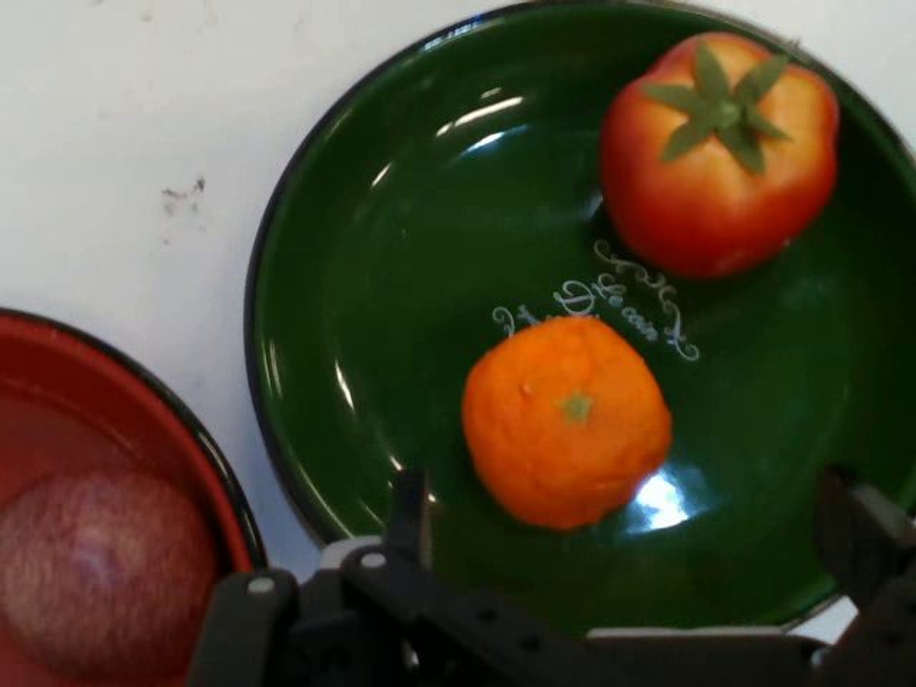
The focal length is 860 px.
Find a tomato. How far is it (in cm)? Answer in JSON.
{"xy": [717, 153], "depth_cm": 25.4}
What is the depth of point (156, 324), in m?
0.319
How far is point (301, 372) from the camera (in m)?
0.289
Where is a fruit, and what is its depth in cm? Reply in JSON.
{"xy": [102, 574], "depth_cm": 23.6}
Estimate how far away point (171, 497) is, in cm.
26.1
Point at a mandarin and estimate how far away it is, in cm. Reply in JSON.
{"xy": [566, 421], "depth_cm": 24.3}
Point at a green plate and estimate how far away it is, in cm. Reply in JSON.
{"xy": [387, 285], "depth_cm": 31.4}
